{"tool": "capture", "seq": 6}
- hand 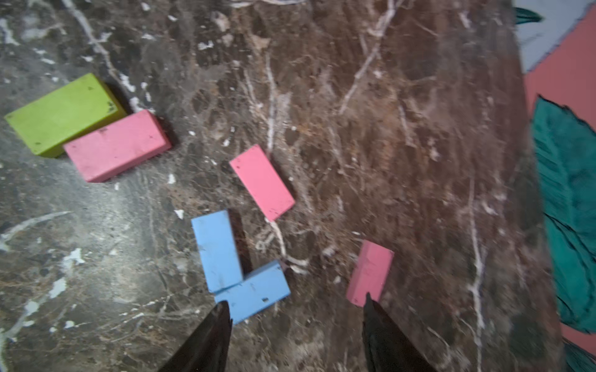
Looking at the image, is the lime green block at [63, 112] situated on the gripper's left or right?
left
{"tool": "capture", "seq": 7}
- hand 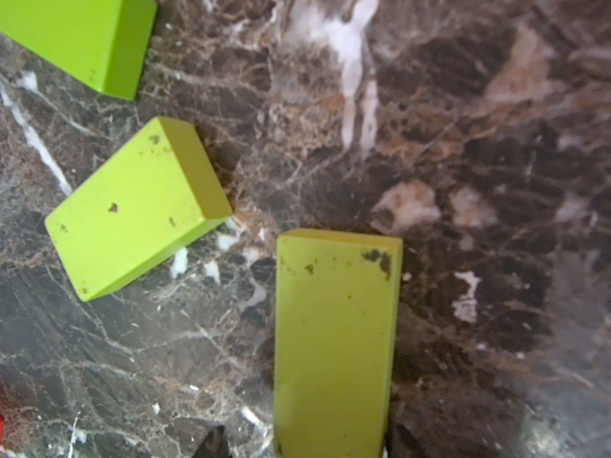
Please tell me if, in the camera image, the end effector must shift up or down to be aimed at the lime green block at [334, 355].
up
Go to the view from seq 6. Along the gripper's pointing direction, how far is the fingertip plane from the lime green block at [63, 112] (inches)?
3.6
